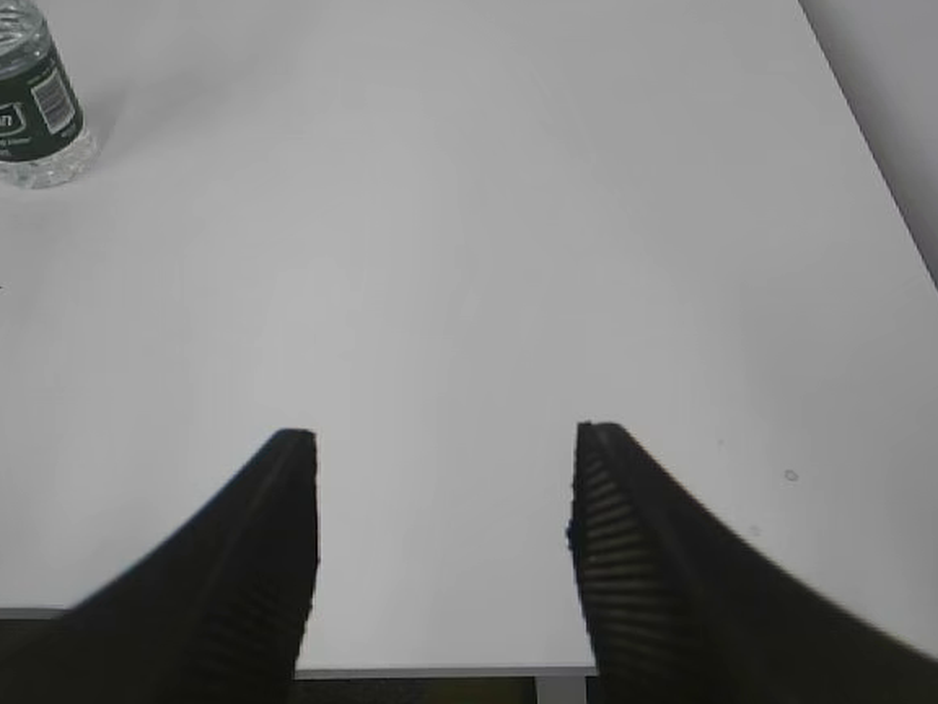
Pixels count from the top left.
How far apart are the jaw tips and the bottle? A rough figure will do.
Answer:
approximately 16 inches
